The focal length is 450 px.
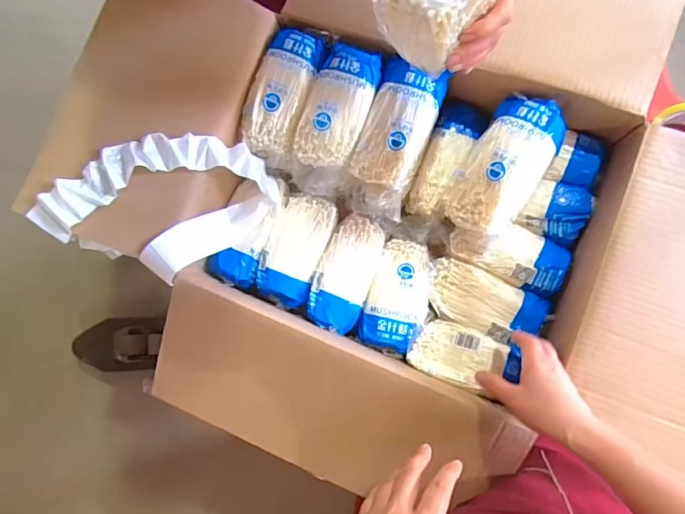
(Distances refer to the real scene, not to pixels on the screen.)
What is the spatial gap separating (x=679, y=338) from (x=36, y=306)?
158.3 centimetres

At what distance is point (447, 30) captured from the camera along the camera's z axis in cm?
37.1

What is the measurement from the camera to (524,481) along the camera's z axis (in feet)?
1.686

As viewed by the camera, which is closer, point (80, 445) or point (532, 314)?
point (532, 314)

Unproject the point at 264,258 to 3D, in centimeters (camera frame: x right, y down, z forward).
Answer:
(-11.1, 0.3, 64.5)

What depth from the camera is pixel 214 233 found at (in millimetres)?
625

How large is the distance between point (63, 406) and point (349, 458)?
1292 millimetres

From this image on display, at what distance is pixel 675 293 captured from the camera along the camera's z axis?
50.4 centimetres

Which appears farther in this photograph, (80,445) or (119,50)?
(80,445)

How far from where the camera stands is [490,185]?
546mm

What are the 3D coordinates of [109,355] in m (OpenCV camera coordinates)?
(-0.658, 0.278, 1.284)

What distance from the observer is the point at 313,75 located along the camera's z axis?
23.05 inches

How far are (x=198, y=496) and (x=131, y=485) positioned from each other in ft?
0.749

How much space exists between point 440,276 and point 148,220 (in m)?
0.393

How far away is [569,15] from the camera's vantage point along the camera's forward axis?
55.0cm

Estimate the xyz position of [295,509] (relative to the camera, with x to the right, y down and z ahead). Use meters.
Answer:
(-0.139, 0.744, 1.338)

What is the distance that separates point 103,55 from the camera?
0.539 m

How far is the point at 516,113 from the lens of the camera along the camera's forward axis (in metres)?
0.548

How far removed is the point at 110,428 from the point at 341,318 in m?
1.191

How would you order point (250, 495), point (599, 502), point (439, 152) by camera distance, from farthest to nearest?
1. point (250, 495)
2. point (439, 152)
3. point (599, 502)

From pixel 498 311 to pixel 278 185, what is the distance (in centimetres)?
34.9

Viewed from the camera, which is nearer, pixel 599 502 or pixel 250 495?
pixel 599 502

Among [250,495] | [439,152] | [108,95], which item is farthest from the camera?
[250,495]
